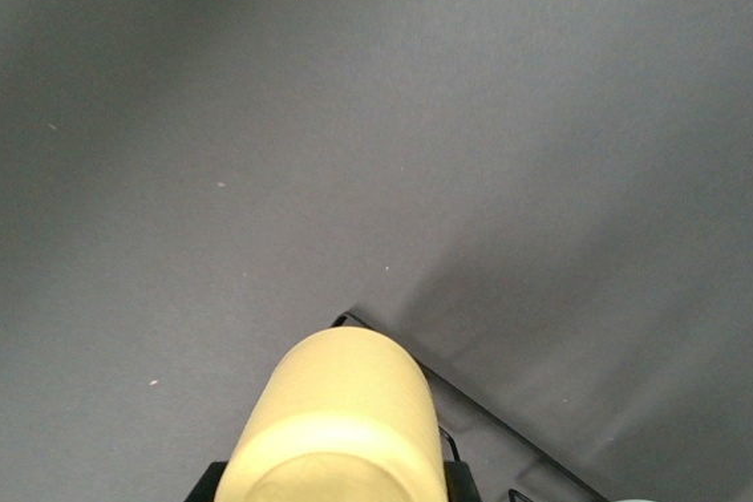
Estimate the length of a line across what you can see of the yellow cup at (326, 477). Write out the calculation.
Actual size ≈ 5.6 cm
Edge pixels: (223, 477), (442, 477)
Apparent size = 442 − 223 = 219 px
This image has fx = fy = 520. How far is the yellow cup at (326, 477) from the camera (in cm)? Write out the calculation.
Depth = focal length × actual size / apparent size = 520 × 5.6 / 219 = 13.3 cm
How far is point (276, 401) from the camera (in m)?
0.150
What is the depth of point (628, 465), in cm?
30.5
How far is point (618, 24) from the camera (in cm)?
28.2
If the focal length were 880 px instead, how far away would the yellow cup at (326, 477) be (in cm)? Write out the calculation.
Depth = focal length × actual size / apparent size = 880 × 5.6 / 219 = 22.5 cm
